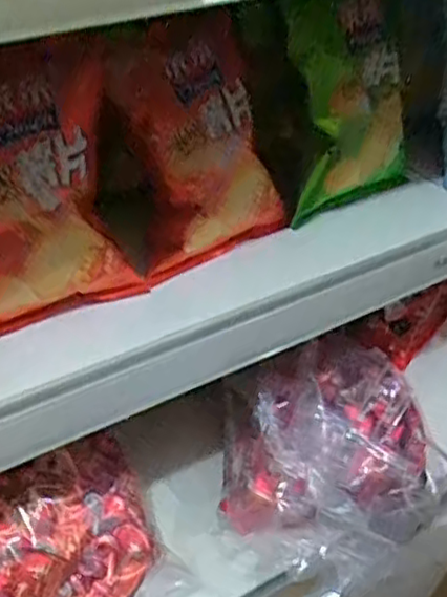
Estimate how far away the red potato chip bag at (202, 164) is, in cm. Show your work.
Edges: (120, 28), (188, 268)
Real size: about 21.7 cm
Size in pixels = sqrt((188 - 120)^2 + (268 - 28)^2) = 249 px
Focal length: about 710 px
Depth = focal length * real size / size in pixels = 710 * 21.7 / 249 = 61.9 cm
